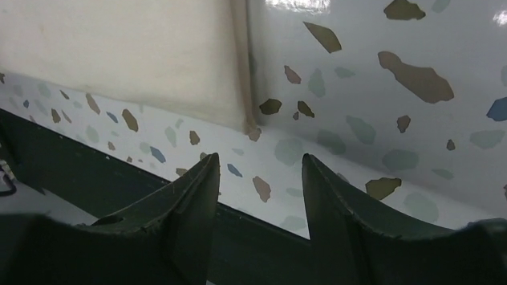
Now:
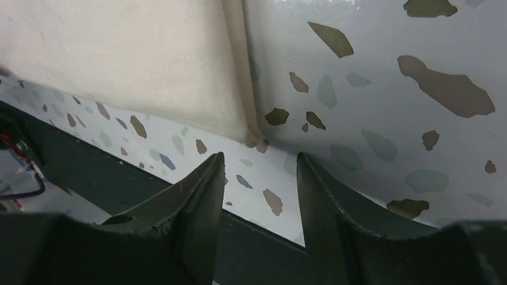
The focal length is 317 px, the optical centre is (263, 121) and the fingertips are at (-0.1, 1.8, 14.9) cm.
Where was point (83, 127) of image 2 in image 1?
[68, 122]
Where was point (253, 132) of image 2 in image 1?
[248, 121]
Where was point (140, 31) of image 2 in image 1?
[152, 27]
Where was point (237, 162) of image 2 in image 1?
[229, 151]
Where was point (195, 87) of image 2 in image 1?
[199, 77]
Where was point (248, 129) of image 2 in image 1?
[245, 117]
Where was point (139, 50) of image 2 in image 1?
[149, 44]
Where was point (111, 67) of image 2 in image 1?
[116, 59]
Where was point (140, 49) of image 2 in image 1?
[150, 43]
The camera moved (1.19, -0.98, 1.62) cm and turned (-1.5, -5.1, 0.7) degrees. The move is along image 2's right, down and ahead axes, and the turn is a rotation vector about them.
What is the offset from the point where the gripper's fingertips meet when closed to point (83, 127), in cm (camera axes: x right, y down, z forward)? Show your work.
In image 1: (68, 122)
Lens distortion: small
With the camera's turn undone = (68, 122) rotated by (1.5, 5.1, -0.7) degrees = (105, 116)
Shift in x = 105 - 83 = 22 px
Pixels from centre = 105 - 263 = -158 px
Depth = (focal length × move right - pixels from centre × move ahead) / shift = (317 × 1.19 - (-158) × 1.62) / 22 = (377.23 - (-255.96)) / 22 = 633.19 / 22 = 28.8 cm
Right of the camera ≈ -16.6 cm
Down from the camera ≈ 0.5 cm
Offset = (right, down, depth) - fingertips = (-16.6, 0.5, 28.8) - (-0.1, 1.8, 14.9) = (-16.5, -1.3, 13.9) cm
Would closing now pinch that exact spot? no
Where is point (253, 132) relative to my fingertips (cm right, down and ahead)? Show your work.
In image 1: (248, 121)
Lens distortion: small
With the camera's turn undone = (248, 121) rotated by (1.5, 5.1, -0.7) degrees = (276, 113)
Shift in x = 276 - 253 = 23 px
Pixels from centre = 276 - 263 = 13 px
Depth = (focal length × move right - pixels from centre × move ahead) / shift = (317 × 1.19 - 13 × 1.62) / 23 = (377.23 - 21.06) / 23 = 356.17 / 23 = 15.5 cm
Right of the camera = (x - centre x) × depth / focal length = (253 - 263) × 15.5 / 317 = -0.5 cm
Down from the camera = (y - centre y) × depth / focal length = (132 - 121) × 15.5 / 317 = 0.5 cm
Offset = (right, down, depth) - fingertips = (-0.5, 0.5, 15.5) - (-0.1, 1.8, 14.9) = (-0.4, -1.3, 0.6) cm
Would closing now pinch that exact spot? maybe
